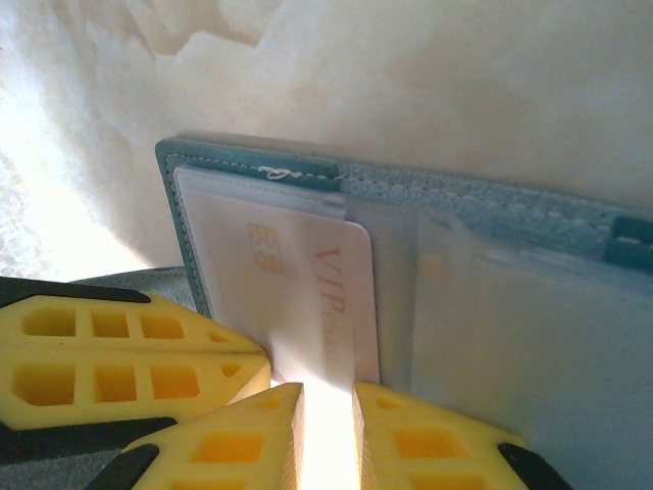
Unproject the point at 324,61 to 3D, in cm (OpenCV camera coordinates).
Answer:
(0.0, -3.2, 6.7)

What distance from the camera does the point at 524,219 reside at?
5.7 centimetres

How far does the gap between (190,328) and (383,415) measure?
0.188 feet

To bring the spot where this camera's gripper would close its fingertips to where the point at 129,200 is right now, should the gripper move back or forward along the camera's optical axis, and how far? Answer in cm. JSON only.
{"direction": "forward", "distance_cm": 4.3}

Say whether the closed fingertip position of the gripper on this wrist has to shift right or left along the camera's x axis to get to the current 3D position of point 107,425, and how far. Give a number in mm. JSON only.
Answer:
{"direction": "left", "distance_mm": 40}

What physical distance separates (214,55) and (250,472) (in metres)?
0.077

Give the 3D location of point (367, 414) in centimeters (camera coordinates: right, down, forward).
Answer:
(0.8, 3.0, 7.3)

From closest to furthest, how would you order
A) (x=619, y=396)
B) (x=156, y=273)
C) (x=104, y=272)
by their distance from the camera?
(x=619, y=396)
(x=156, y=273)
(x=104, y=272)

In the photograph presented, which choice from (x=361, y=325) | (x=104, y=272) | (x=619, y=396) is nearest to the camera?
(x=619, y=396)

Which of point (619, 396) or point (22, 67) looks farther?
point (22, 67)

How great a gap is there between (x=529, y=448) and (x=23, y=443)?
0.274 feet

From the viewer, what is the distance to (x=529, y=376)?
2.54 inches

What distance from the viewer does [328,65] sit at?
0.221ft

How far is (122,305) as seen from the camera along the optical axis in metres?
0.102

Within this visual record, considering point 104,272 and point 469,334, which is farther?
point 104,272

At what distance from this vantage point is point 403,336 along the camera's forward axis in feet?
0.254

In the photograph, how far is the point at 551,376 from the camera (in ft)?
0.204

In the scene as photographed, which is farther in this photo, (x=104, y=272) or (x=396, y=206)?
(x=104, y=272)

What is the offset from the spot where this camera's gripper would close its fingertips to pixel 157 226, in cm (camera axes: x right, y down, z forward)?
(-5.6, -4.3, 3.9)

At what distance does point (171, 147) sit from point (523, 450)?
0.323ft

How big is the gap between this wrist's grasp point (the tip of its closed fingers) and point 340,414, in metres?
0.010

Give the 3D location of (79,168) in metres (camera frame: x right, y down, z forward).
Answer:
(-0.094, -0.031, 0.152)

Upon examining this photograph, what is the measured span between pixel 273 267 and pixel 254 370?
30mm

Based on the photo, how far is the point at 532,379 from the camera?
6.5 cm

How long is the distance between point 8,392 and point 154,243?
0.246 feet

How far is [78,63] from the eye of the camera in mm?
117

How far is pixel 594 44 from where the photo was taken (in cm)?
4.5
